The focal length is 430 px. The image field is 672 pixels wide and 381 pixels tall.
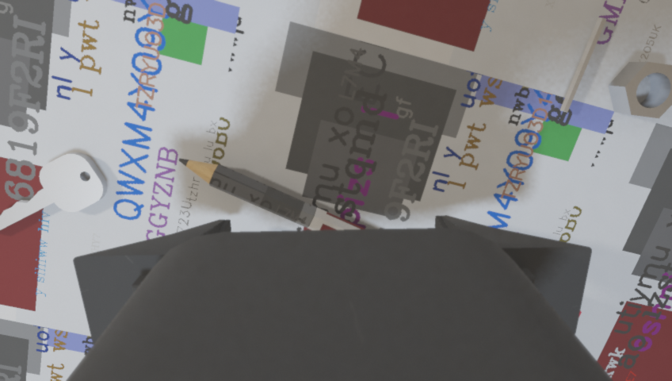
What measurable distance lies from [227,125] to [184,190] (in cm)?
3.2

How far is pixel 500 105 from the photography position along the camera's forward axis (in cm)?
17.0

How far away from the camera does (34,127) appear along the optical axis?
16.7 centimetres

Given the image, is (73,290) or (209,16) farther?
(73,290)

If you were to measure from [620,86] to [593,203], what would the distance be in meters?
0.05

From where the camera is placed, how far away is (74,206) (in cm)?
17.2

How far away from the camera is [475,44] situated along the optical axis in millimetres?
164

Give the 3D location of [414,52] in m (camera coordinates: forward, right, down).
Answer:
(0.164, 0.030, -0.052)

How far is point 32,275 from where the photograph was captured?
7.25 inches

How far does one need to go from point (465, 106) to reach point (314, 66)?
61mm

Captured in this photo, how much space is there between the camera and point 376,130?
17.1cm

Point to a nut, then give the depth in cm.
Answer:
(628,86), 16.0 cm

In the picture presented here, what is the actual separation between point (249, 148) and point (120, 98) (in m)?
0.05

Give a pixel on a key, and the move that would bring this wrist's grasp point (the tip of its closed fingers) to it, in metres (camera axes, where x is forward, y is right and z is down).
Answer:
(62, 188), offset (0.000, -0.106, -0.014)

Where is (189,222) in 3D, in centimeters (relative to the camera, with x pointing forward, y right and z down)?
(18.0, -6.1, 1.3)

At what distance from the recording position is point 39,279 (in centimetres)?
18.5

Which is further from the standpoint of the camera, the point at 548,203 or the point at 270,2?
the point at 548,203

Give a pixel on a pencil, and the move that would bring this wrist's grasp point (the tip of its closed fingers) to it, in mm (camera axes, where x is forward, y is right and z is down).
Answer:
[267, 197], offset (-2, -25, -10)

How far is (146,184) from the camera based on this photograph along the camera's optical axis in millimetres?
175
